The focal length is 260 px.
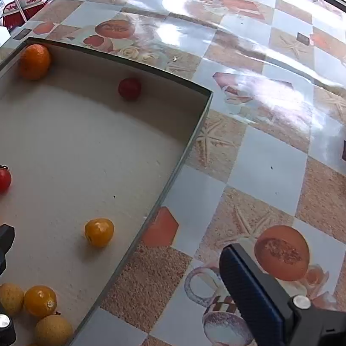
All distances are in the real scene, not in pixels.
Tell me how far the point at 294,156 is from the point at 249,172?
0.05m

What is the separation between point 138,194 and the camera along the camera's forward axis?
7.77 inches

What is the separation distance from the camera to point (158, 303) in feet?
0.55

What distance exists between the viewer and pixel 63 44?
22.1 cm

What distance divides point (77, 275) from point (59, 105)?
156 millimetres

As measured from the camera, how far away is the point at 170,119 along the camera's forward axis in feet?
0.74

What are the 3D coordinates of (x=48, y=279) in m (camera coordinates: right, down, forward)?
(-0.087, 0.079, 0.165)

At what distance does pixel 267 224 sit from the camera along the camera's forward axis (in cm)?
19.7

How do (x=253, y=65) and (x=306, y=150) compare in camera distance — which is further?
(x=253, y=65)

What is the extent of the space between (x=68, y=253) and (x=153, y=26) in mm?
271

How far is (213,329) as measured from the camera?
163 millimetres

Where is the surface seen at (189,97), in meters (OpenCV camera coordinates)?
(0.016, -0.062, 0.214)

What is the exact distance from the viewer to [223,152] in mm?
219

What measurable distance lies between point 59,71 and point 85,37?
69 mm

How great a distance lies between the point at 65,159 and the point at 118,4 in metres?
0.25

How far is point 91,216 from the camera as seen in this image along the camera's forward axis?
0.19 meters

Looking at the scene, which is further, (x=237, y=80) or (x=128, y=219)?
(x=237, y=80)

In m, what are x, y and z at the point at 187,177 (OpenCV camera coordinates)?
(0.012, 0.004, 0.208)

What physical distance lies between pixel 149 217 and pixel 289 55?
0.873ft

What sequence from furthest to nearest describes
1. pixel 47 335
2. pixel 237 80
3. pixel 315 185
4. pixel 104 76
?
1. pixel 237 80
2. pixel 104 76
3. pixel 315 185
4. pixel 47 335

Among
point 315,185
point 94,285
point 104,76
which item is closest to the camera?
point 94,285

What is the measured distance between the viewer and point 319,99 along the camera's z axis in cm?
25.6

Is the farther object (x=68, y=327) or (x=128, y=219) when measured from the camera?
(x=128, y=219)
